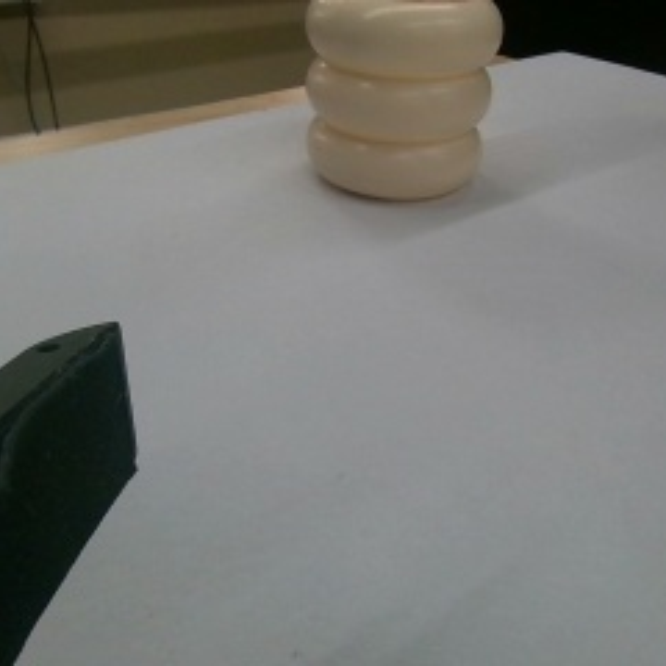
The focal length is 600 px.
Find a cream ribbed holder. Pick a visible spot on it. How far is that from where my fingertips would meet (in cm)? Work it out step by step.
Where the fingertips would meet: at (417, 344), depth ≈ 11.2 cm
Cream ribbed holder: at (398, 79), depth ≈ 29.8 cm
Ahead = object depth - fingertip depth = 29.8 - 11.2 = 18.6 cm
Right of the fingertips ≈ 0.7 cm
Down from the fingertips ≈ -12.8 cm
Total distance = sqrt(ahead^2 + right^2 + down^2) = sqrt(18.6^2 + 0.7^2 + (-12.8)^2) = 22.6 cm
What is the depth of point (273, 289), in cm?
26.1
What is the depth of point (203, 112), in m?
0.49
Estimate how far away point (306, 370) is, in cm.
21.9
